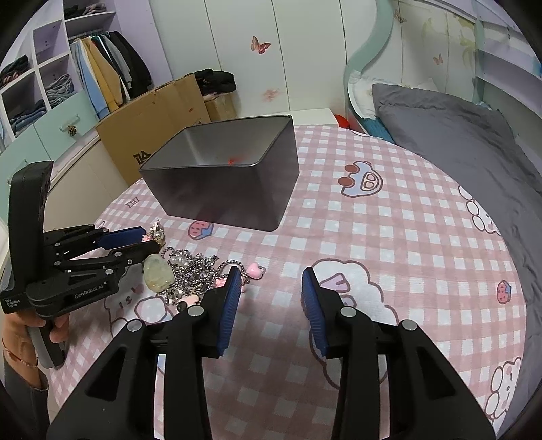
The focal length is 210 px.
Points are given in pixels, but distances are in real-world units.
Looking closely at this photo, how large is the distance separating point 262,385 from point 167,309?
0.311 feet

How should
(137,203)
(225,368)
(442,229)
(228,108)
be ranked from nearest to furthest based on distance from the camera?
(225,368), (442,229), (137,203), (228,108)

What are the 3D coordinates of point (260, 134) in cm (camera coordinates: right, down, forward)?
(-1.1, -9.2, 21.4)

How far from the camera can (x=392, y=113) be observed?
29.68 inches

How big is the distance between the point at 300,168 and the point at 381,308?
6.87 inches

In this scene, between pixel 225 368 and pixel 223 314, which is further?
pixel 225 368

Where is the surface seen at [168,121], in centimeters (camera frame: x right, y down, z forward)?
(-37.6, -36.8, 64.8)

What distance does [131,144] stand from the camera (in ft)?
2.367

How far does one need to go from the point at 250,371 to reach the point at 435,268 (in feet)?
0.501

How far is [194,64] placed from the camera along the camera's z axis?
1.014m

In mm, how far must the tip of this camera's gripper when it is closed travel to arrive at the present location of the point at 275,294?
19

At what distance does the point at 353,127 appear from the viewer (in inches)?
42.83

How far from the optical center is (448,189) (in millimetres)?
172

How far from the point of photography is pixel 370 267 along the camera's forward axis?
0.138 m

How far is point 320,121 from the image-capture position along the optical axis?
1.058 meters

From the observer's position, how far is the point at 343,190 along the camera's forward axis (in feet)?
0.650

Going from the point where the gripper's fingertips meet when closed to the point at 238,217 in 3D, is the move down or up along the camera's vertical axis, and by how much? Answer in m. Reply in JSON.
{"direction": "up", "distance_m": 0.039}

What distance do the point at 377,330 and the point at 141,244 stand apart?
196 mm

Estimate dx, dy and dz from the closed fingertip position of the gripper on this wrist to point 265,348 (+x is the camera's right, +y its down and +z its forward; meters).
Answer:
(-0.004, 0.045, -0.014)

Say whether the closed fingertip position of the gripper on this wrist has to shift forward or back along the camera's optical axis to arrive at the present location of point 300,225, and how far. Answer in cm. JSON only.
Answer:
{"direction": "forward", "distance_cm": 4.9}

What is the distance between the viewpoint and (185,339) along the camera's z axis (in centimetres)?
6.1

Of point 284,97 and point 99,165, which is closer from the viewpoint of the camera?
point 99,165

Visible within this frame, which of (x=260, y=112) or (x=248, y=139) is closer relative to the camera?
(x=248, y=139)

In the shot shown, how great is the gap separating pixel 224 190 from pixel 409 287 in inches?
6.17

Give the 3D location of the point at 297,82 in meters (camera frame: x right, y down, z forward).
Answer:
(0.173, -0.869, 1.102)

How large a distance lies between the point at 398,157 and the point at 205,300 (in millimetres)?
263

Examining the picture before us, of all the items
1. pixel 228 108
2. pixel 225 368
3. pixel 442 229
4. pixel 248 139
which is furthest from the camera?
pixel 228 108
